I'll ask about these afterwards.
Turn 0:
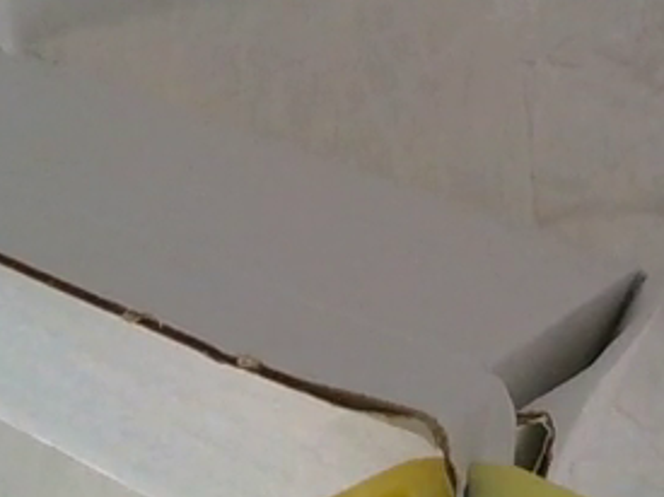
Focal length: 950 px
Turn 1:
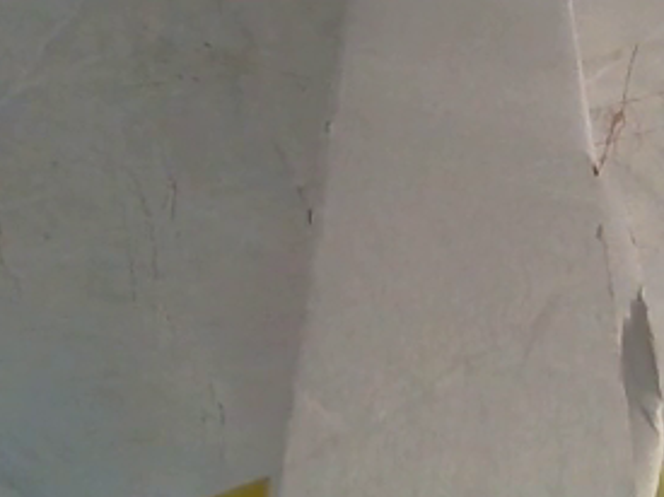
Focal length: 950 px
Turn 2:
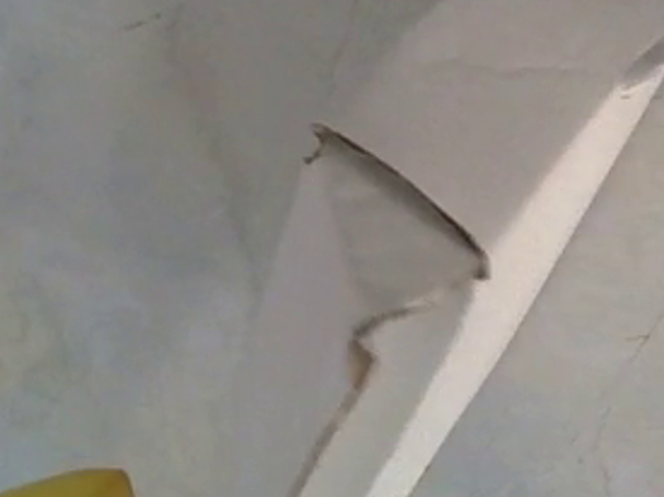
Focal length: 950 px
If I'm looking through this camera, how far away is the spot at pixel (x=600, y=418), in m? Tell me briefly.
It's roughly 0.33 meters from the lens.
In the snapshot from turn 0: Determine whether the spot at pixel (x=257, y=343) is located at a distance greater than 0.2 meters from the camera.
No.
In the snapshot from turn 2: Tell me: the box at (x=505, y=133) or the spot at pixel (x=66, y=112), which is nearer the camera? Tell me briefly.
The box at (x=505, y=133).
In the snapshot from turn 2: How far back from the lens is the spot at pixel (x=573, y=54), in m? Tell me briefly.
Around 0.13 meters.
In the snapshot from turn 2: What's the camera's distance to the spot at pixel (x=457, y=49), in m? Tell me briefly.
Its depth is about 0.13 meters.
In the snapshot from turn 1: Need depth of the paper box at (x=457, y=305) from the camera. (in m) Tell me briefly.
That's 0.08 meters.
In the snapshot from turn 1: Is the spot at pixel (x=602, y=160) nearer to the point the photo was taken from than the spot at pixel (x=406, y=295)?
No.
